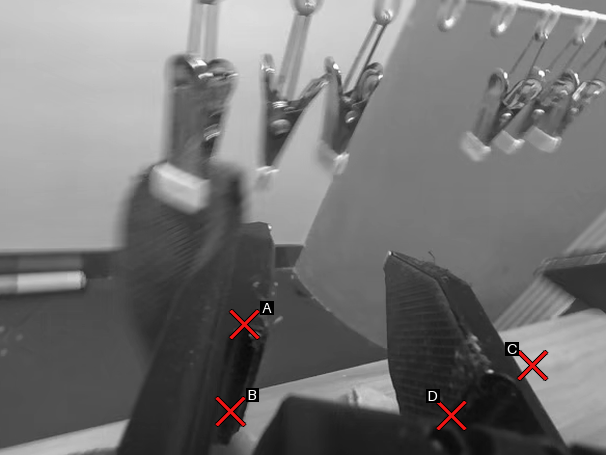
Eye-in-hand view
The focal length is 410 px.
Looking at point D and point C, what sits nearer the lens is point D.
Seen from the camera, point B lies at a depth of 6.6 cm.
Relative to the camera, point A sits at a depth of 6.4 cm.
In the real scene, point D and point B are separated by 3.6 cm, point to point.
